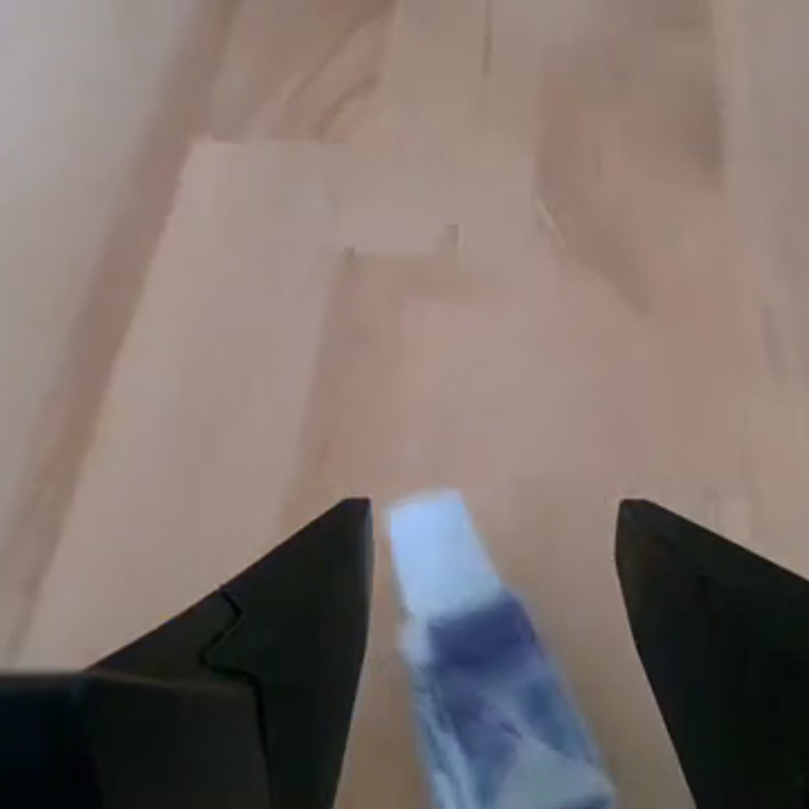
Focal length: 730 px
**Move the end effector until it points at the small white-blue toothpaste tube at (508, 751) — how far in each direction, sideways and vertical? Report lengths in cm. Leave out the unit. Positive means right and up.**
0.2, -3.6

